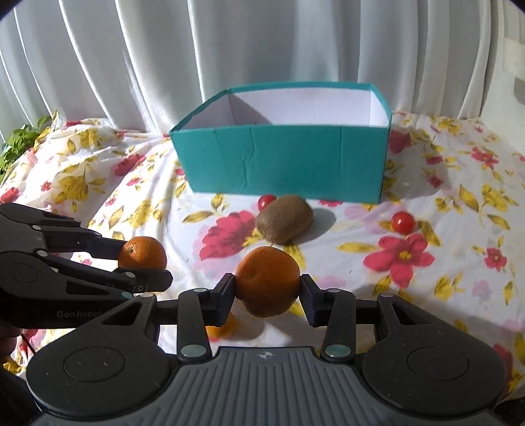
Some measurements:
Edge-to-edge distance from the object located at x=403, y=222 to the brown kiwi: 0.093 m
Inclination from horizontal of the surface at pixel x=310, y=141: 90°
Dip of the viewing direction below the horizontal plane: 43°
